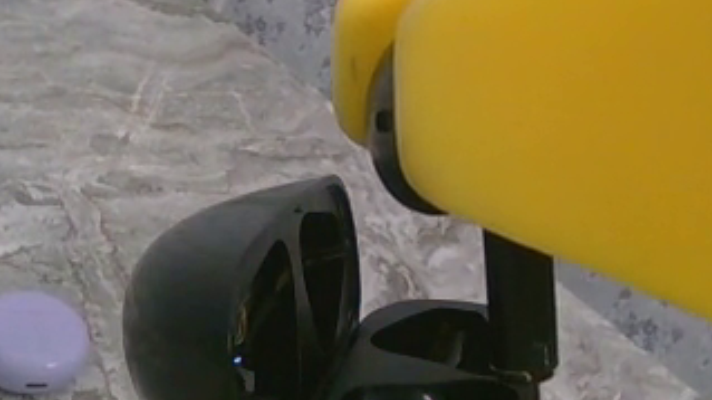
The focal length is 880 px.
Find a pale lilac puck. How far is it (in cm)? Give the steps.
Pixel: (30, 340)
Opposite edges: (27, 291), (27, 394)
Size in the image = 394 − 291 = 103 px
True size ≈ 4.6 cm
Distance from the camera = focal length × true size ÷ size in the image = 880 × 4.6 ÷ 103 = 39.3 cm
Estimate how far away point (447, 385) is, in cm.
8.0
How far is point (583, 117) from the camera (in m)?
0.057
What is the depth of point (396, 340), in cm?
9.3
